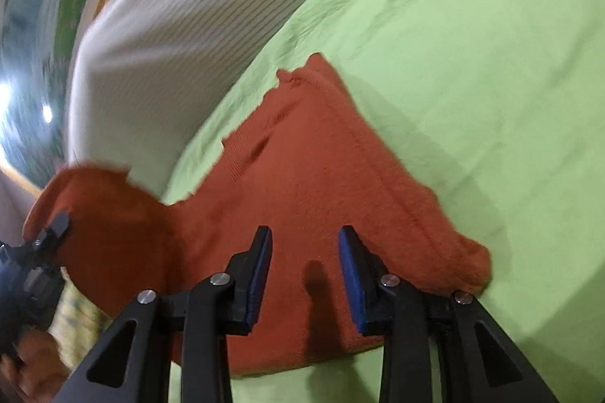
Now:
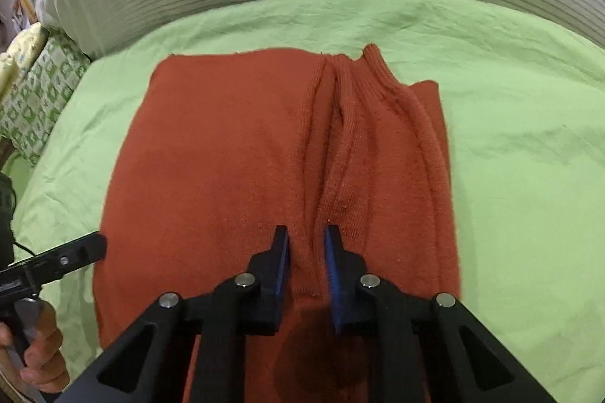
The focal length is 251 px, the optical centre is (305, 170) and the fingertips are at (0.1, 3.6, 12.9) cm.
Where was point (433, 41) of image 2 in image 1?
[312, 36]
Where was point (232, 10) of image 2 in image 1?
[211, 119]
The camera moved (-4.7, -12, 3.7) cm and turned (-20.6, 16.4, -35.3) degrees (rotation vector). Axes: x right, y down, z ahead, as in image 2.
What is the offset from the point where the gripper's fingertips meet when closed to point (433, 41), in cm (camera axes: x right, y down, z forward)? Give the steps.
In image 1: (312, 36)
Lens distortion: large, but it mostly cancels out here
Without the rotation = (312, 36) rotated by (20.6, -16.4, 35.3) degrees = (367, -87)
Disparity in y = -87 - 41 = -128 px
Pixels from centre = -87 - 170 = -257 px
Depth = (focal length * move down - pixels from centre * move ahead) / disparity = (251 * (-12) - (-257) * 3.7) / (-128) = (-3012 - (-950.9)) / (-128) = -2061.1 / (-128) = 16.1 cm
Right of the camera ≈ 10.2 cm
Down from the camera ≈ -10.2 cm
Offset = (right, down, depth) - fingertips = (10.2, -10.2, 16.1) - (0.1, 3.6, 12.9) = (10.1, -13.8, 3.2) cm
If I closed now, would that point be between the fingertips? no
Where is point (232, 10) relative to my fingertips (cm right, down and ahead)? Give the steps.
In image 1: (211, 119)
Lens distortion: too large to triangulate
Estimated depth ≈ 24.5 cm
Right of the camera ≈ -8.6 cm
Down from the camera ≈ -18.9 cm
Offset = (right, down, depth) - fingertips = (-8.6, -18.9, 24.5) - (0.1, 3.6, 12.9) = (-8.7, -22.5, 11.6) cm
If I closed now, would that point be between the fingertips? no
